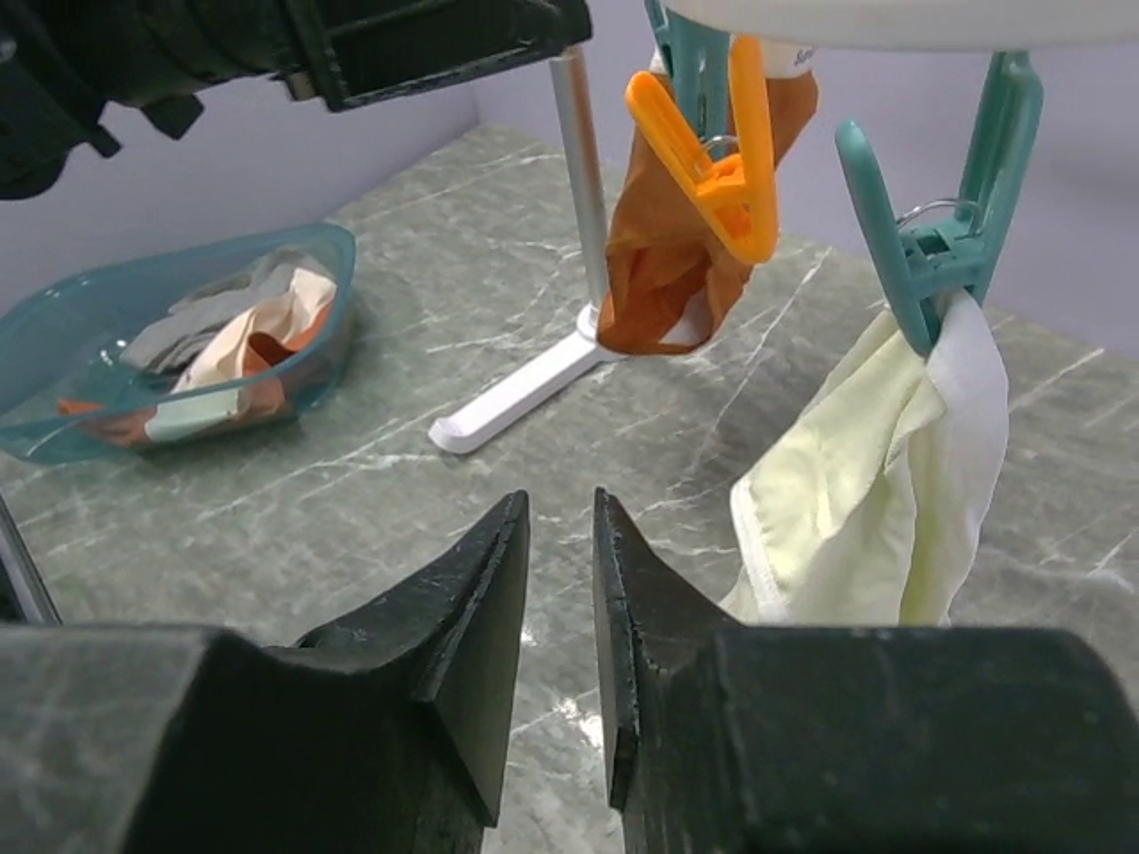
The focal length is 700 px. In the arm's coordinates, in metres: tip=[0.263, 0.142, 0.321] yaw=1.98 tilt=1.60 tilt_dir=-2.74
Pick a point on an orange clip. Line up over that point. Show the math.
Orange clip: at (730, 191)
Where the gripper would land: (668, 830)
Offset right in the image ~ 0.047 m
Offset up in the image ~ 0.078 m
Image right, in the arm's axes = (cos(yaw), sin(yaw)) = (cos(1.98), sin(1.98)) = (-0.398, 0.917)
Image up, in the arm's axes = (-sin(yaw), cos(yaw)) = (-0.917, -0.398)
Move = offset right * image right + offset up * image up = 0.047 * (-0.398, 0.917) + 0.078 * (-0.917, -0.398) = (-0.090, 0.012) m
New position = tip + move = (0.263, 0.142) + (-0.090, 0.012) = (0.173, 0.154) m
Distance to move = sqrt((-0.090)**2 + 0.012**2) = 0.091 m
Already lined up (within 0.02 m)? 0.091 >= 0.02, so no
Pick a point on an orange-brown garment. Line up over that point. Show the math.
Orange-brown garment: at (666, 257)
Where the gripper would land: (668, 830)
Offset right in the image ~ 0.031 m
Offset up in the image ~ 0.261 m
Image right, in the arm's axes = (cos(yaw), sin(yaw)) = (cos(1.98), sin(1.98)) = (-0.398, 0.917)
Image up, in the arm's axes = (-sin(yaw), cos(yaw)) = (-0.917, -0.398)
Move = offset right * image right + offset up * image up = 0.031 * (-0.398, 0.917) + 0.261 * (-0.917, -0.398) = (-0.252, -0.075) m
New position = tip + move = (0.263, 0.142) + (-0.252, -0.075) = (0.011, 0.067) m
Distance to move = sqrt((-0.252)**2 + (-0.075)**2) = 0.263 m
Already lined up (within 0.02 m)? 0.263 >= 0.02, so no
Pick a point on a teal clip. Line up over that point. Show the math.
Teal clip: at (919, 258)
Where the gripper would land: (668, 830)
Offset right in the image ~ 0.082 m
Offset up in the image ~ 0.041 m
Image right, in the arm's axes = (cos(yaw), sin(yaw)) = (cos(1.98), sin(1.98)) = (-0.398, 0.917)
Image up, in the arm's axes = (-sin(yaw), cos(yaw)) = (-0.917, -0.398)
Move = offset right * image right + offset up * image up = 0.082 * (-0.398, 0.917) + 0.041 * (-0.917, -0.398) = (-0.070, 0.059) m
New position = tip + move = (0.263, 0.142) + (-0.070, 0.059) = (0.193, 0.201) m
Distance to move = sqrt((-0.070)**2 + 0.059**2) = 0.092 m
Already lined up (within 0.02 m)? 0.092 >= 0.02, so no
